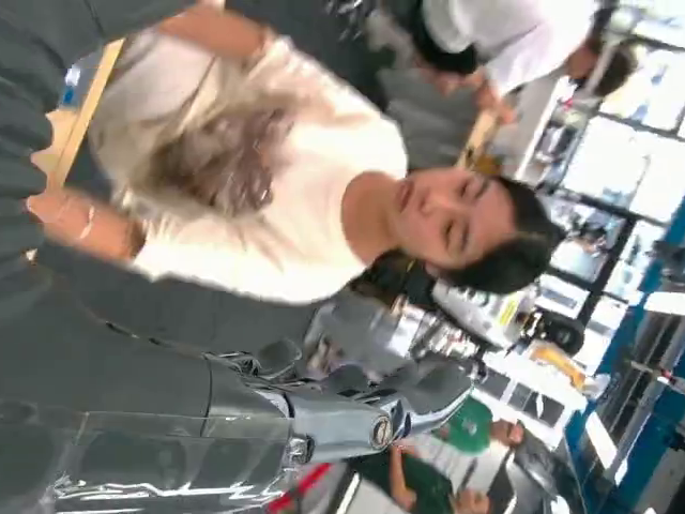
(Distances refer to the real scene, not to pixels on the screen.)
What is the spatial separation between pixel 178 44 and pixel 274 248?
1.248 feet

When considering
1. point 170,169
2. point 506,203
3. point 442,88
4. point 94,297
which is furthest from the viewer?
point 442,88

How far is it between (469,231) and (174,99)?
53.2cm

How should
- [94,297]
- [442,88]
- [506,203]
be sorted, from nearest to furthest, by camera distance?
1. [506,203]
2. [94,297]
3. [442,88]

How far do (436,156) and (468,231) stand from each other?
219.5 cm

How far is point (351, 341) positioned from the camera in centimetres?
349.7

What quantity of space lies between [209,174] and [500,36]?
1.566 metres

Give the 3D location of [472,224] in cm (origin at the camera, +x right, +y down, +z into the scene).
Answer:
(16.9, -4.2, 59.7)

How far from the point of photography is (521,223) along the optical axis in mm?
581

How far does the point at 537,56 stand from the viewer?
5.830ft

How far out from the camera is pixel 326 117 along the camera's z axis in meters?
0.748

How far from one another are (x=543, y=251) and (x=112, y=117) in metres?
0.715

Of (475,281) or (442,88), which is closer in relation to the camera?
(475,281)

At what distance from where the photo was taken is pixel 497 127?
9.105 feet

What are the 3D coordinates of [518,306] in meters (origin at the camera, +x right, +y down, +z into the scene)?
(0.681, 0.192, 1.764)

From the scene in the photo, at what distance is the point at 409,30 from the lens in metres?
2.053

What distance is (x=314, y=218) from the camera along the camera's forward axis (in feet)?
2.410

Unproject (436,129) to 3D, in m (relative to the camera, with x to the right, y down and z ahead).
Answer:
(0.555, -0.757, 2.726)

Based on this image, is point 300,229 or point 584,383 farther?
point 584,383

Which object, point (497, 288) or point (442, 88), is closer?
point (497, 288)

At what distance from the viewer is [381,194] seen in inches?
27.84

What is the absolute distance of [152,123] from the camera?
0.783 meters

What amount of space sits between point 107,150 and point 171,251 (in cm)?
30.1
